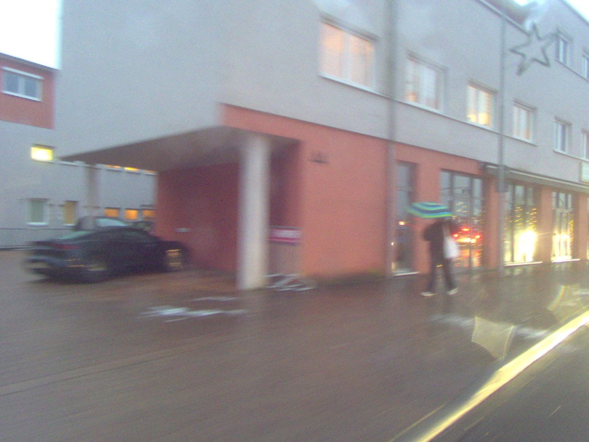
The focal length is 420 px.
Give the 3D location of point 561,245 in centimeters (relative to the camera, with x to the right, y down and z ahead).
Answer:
(1095, 97, 1773)

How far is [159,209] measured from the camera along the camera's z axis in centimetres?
1403

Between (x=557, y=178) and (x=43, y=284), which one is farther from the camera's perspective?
(x=557, y=178)

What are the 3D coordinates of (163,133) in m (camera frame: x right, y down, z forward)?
(-2.73, -1.74, 8.61)

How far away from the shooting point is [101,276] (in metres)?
9.29

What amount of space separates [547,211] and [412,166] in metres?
8.40

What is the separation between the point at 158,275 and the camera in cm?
1036

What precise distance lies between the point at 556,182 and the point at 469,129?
238 inches

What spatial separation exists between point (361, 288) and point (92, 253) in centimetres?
604

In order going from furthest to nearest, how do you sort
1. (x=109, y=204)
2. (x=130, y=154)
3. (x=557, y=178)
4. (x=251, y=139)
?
(x=109, y=204)
(x=557, y=178)
(x=130, y=154)
(x=251, y=139)

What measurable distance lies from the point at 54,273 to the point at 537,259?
1627 centimetres

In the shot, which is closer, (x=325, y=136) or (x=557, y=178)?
(x=325, y=136)

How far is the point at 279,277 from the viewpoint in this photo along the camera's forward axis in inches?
387

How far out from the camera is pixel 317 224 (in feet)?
29.7

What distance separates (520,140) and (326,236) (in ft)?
31.7

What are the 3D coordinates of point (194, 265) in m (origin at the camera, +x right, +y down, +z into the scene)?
(-3.07, 1.32, 12.71)

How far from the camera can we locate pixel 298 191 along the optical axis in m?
8.95

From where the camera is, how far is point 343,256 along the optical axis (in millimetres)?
9565

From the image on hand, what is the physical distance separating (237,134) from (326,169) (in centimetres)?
209

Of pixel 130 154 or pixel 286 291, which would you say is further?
pixel 130 154

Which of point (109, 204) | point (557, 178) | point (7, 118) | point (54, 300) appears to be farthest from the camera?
point (109, 204)

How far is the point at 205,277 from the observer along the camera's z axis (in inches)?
392

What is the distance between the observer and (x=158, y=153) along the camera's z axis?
10.8 m
